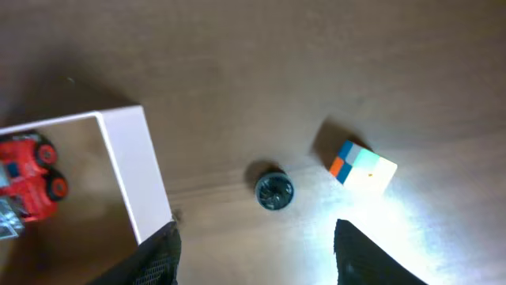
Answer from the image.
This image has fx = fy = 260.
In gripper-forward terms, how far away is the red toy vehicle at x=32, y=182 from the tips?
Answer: 6.5 inches or so.
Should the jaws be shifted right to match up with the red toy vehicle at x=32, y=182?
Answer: no
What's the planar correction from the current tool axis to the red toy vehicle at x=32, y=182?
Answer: Shift 9.6 inches to the left and 3.4 inches down.
